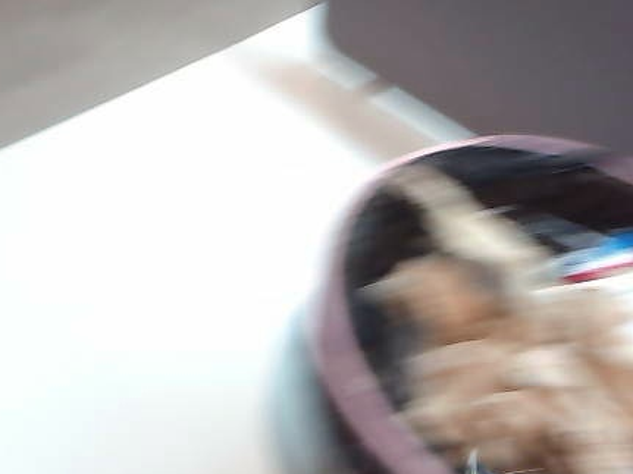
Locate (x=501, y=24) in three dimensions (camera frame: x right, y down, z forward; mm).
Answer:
(181, -209, 664)

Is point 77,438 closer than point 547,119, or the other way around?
point 77,438

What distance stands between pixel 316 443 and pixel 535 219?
25.7 centimetres

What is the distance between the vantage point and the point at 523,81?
0.684 metres

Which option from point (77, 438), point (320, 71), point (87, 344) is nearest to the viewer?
point (77, 438)

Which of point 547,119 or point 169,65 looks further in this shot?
point 169,65

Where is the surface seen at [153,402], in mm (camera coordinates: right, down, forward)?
(-136, 139, 558)

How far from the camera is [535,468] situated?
0.287m

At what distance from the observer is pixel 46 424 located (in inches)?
21.08

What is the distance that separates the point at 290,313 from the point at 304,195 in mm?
158

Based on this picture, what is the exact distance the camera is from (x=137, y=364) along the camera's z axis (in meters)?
0.579

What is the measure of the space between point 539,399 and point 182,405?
34.9cm

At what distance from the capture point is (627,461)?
0.266 m

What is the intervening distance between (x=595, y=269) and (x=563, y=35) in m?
0.338

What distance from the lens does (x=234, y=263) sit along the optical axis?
0.664m

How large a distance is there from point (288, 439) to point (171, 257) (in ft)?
0.720

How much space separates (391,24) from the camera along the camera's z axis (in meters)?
0.766

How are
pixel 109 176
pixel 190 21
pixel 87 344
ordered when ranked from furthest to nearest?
pixel 190 21, pixel 109 176, pixel 87 344

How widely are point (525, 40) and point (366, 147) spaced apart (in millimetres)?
218

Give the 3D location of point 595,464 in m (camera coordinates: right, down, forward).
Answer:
(0.105, 0.086, 0.266)

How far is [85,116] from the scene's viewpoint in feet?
2.603

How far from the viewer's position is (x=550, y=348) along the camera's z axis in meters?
0.299

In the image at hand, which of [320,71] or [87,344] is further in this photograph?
[320,71]
